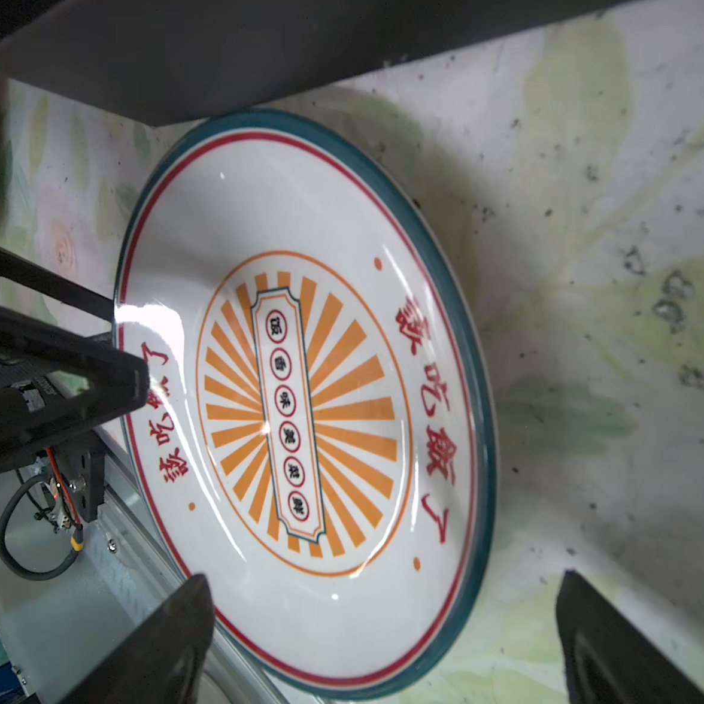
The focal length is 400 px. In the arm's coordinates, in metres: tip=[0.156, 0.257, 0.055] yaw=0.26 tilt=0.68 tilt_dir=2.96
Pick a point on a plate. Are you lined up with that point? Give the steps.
Plate: at (313, 428)
Spot straight below the gripper: (441, 531)
Gap right in the picture ≈ -0.060 m
Gap up in the picture ≈ 0.016 m
Picture right, in the arm's axes = (cos(yaw), sin(yaw)) = (cos(0.26), sin(0.26)) = (0.966, 0.257)
Picture up, in the arm's axes = (-sin(yaw), cos(yaw)) = (-0.257, 0.966)
Move = gap right * picture right + gap up * picture up = -0.060 * (0.966, 0.257) + 0.016 * (-0.257, 0.966) = (-0.062, 0.000) m
Goal = tip + move = (0.156, 0.257) + (-0.062, 0.000) = (0.094, 0.257) m
Distance to move = sqrt((-0.062)^2 + 0.000^2) = 0.062 m
Lined up (within 0.02 m)? 0.062 >= 0.02, so no
